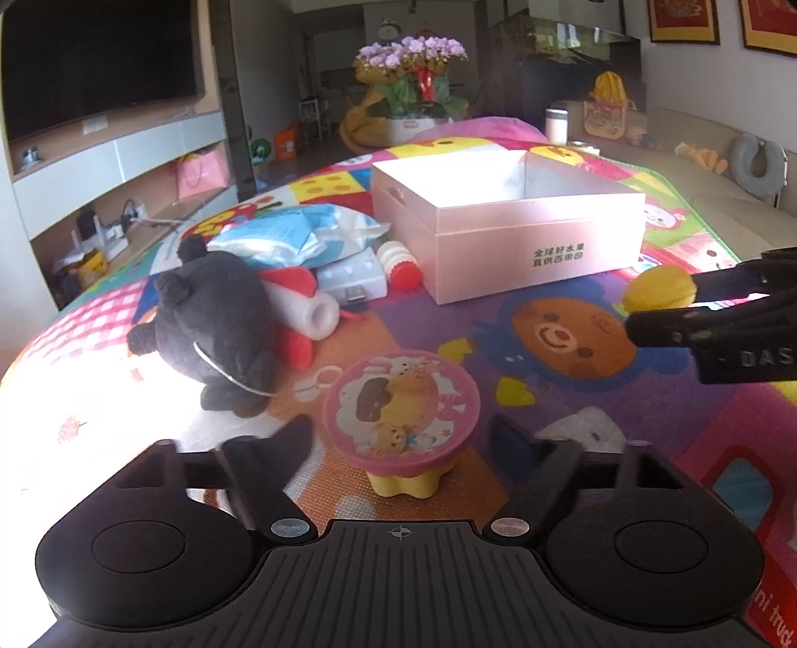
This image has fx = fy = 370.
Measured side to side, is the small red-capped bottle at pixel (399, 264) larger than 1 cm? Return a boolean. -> True
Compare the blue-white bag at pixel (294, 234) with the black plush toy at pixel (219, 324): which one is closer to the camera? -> The black plush toy, it seems.
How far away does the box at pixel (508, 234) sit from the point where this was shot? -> Close to 23.4 cm.
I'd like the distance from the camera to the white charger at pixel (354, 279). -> Looks like 25.8 cm.
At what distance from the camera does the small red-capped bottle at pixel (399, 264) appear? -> I'd estimate 25.9 cm.
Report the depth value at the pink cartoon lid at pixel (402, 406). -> 12.7 cm or so.
